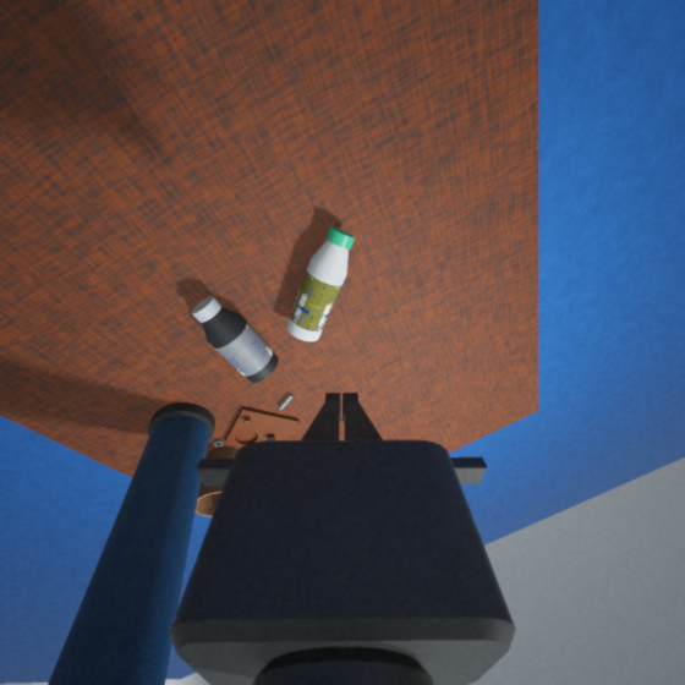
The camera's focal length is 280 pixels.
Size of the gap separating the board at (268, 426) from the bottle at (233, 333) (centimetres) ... 8.4
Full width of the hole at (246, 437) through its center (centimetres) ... 3.8
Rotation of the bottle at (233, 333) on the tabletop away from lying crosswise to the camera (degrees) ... 63
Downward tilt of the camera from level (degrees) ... 53
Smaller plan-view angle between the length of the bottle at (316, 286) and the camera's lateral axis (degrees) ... 66
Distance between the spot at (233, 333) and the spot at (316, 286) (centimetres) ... 11.0
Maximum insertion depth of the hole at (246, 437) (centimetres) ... 0.8
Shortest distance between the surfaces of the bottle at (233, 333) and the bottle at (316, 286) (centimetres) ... 3.6
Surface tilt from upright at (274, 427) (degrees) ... 89
